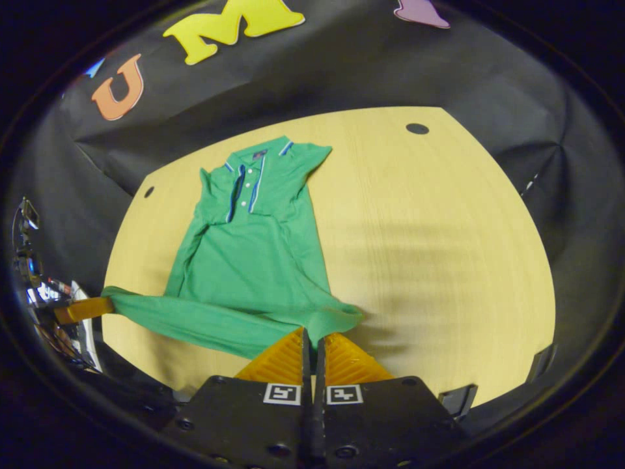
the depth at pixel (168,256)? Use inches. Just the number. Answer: 14.0
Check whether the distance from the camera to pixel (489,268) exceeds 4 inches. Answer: Yep.
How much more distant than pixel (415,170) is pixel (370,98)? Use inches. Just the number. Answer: 5.2
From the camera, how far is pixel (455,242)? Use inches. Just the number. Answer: 9.4
